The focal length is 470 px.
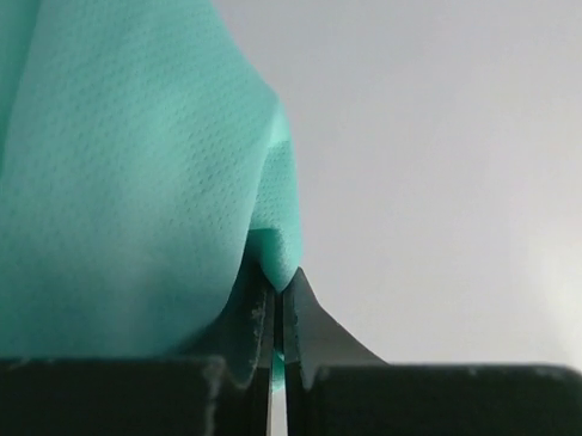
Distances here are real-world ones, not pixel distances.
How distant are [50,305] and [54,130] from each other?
3.1 cm

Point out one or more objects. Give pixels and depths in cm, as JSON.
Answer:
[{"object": "mint green t-shirt", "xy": [112, 194], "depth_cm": 8.6}]

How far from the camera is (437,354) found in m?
0.53

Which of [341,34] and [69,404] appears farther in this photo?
[341,34]

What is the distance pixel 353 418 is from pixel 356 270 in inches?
15.95

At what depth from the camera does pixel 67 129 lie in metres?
0.08

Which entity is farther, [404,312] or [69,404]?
[404,312]

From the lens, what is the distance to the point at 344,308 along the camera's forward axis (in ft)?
1.53

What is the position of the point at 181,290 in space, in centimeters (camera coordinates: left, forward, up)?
(2.3, 9.7, -1.5)

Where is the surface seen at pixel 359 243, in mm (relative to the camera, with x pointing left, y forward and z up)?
(-59, 408, -22)

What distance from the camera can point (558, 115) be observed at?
345mm

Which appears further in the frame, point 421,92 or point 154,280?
point 421,92

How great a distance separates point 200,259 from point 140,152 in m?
0.03

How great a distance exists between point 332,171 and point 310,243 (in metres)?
0.07

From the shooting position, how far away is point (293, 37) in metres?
0.30

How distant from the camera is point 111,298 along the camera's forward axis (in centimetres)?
8.8

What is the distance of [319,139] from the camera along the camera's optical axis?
34.2 centimetres

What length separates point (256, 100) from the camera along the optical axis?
0.11 metres
